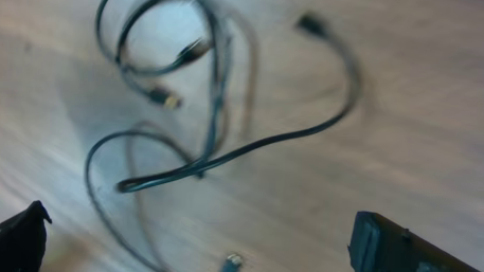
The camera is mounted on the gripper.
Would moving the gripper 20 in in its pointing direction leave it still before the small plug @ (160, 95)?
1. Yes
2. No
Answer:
2
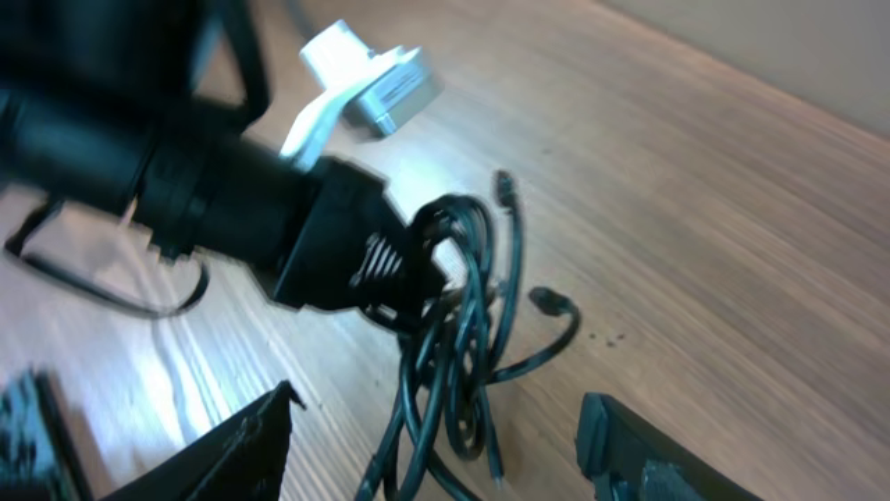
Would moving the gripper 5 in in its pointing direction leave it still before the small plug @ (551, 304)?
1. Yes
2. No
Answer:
1
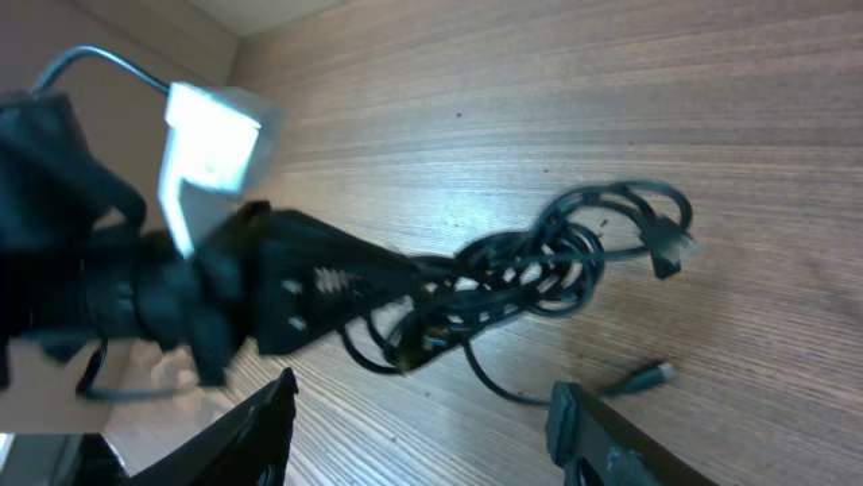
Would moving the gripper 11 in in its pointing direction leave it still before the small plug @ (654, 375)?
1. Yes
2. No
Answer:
2
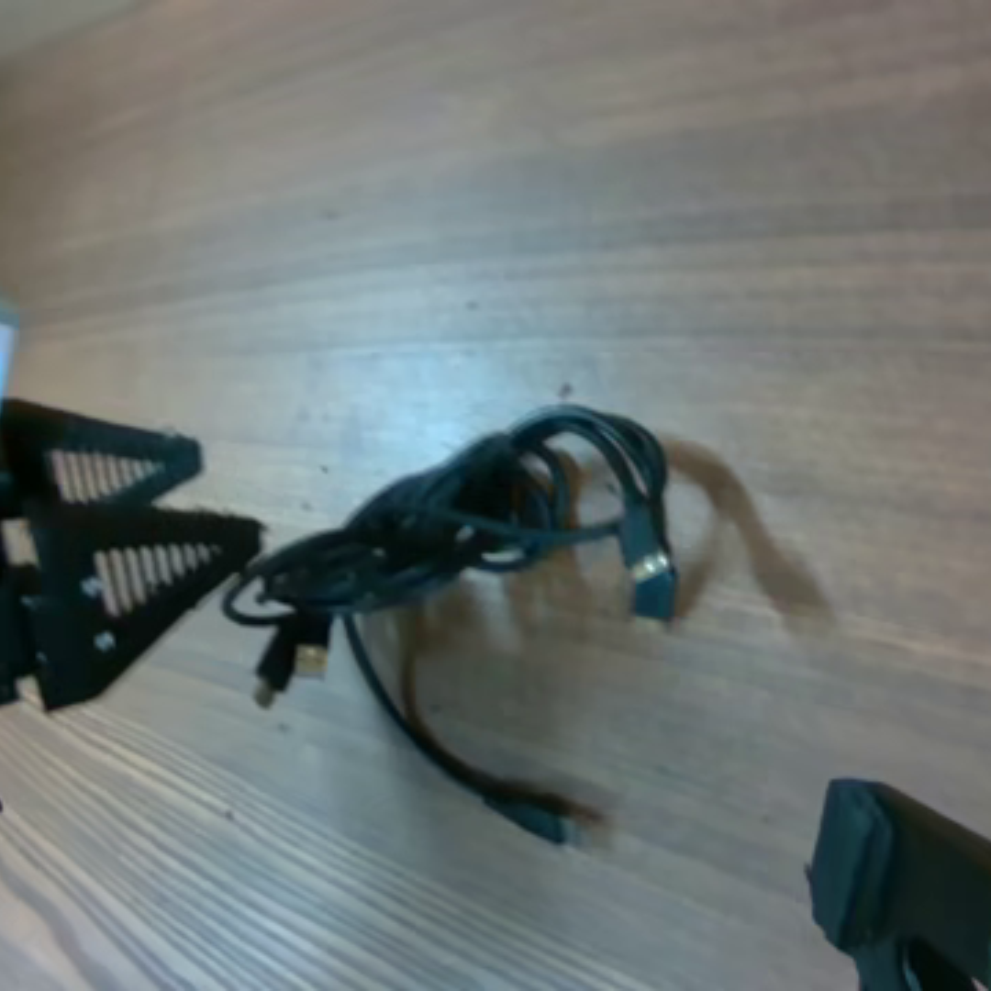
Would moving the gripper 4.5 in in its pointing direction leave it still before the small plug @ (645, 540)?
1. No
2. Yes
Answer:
2
